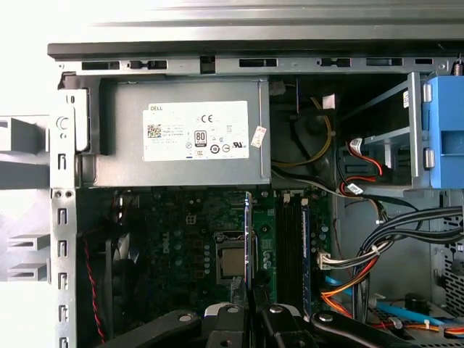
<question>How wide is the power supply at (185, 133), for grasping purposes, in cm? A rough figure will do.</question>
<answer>8 cm</answer>
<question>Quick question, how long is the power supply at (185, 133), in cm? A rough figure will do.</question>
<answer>12 cm</answer>
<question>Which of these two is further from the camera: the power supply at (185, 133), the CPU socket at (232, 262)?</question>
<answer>the CPU socket</answer>
